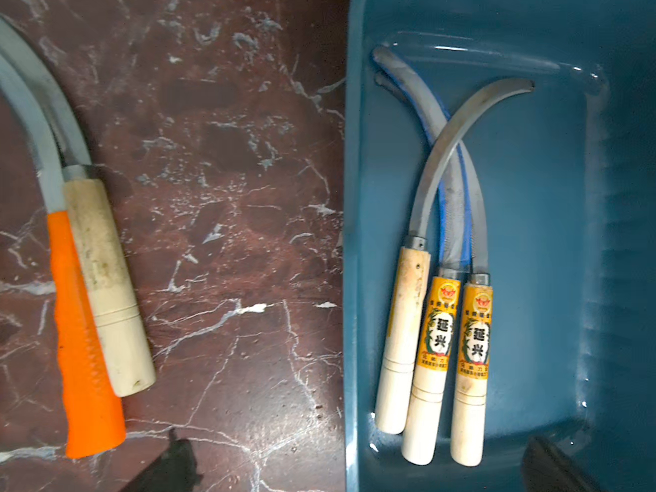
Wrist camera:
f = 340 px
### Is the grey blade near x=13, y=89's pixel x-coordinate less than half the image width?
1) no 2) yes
2)

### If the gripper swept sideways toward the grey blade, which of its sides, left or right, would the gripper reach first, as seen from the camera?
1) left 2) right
2)

